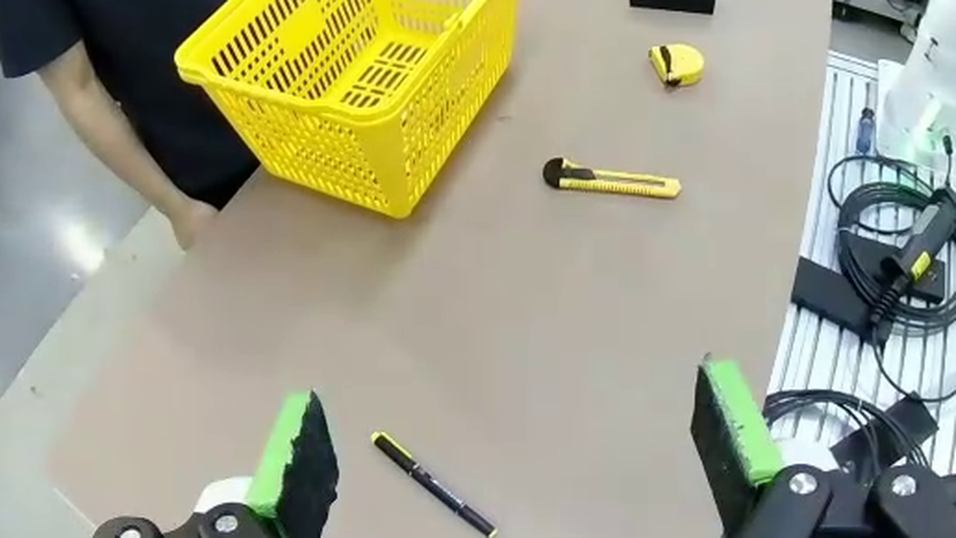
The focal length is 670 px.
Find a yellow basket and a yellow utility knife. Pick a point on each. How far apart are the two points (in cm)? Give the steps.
Yellow basket: at (352, 65), depth ≈ 84.7 cm
Yellow utility knife: at (564, 177), depth ≈ 69.9 cm
Gap in the image plane ≈ 28.8 cm
Depth gap = 84.7 - 69.9 = 14.8 cm
Total distance = sqrt(gap in the image plane^2 + depth gap^2) = sqrt(28.8^2 + 14.8^2) = 32.4 cm
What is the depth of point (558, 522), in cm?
48.1
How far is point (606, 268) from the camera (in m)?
0.633
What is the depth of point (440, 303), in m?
0.625
